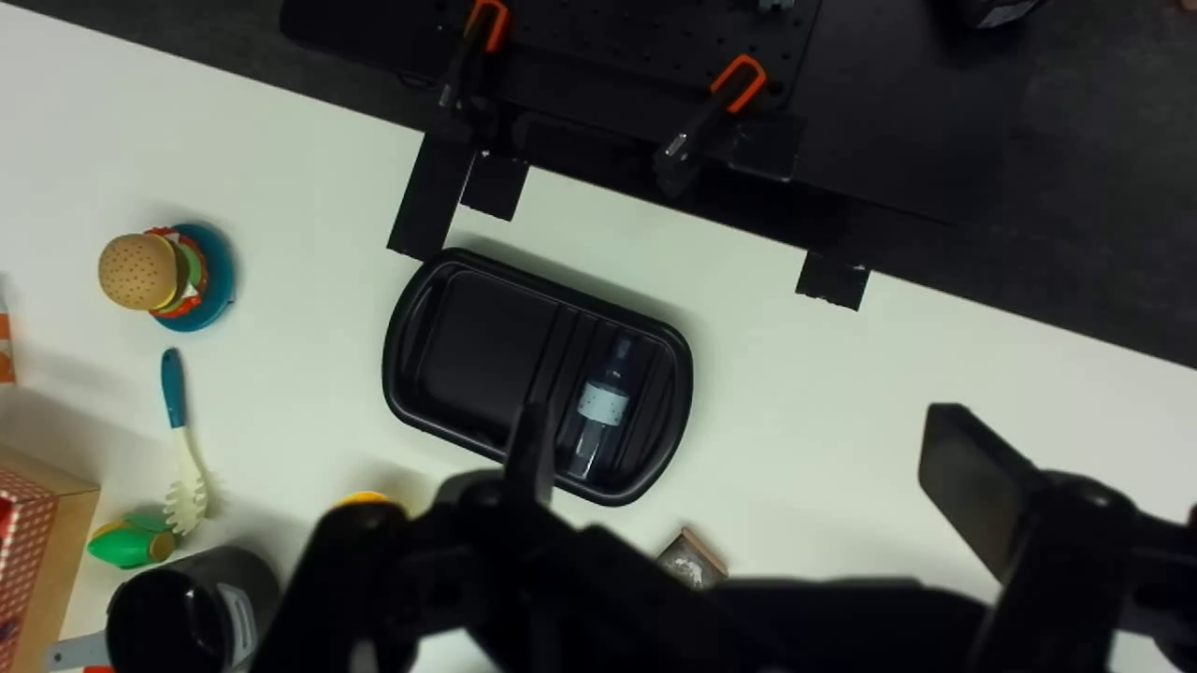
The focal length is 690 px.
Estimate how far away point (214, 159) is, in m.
0.633
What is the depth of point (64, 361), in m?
0.661
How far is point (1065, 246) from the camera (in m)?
1.230
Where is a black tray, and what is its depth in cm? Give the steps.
Location: (467, 350)
Edge pixels: (390, 320), (682, 432)
Apparent size = sqrt((682 - 390)**2 + (432 - 320)**2) = 313 px
Physical size ~ 25.8 cm
Depth = focal length * physical size / apparent size = 690 * 25.8 / 313 = 56.9 cm
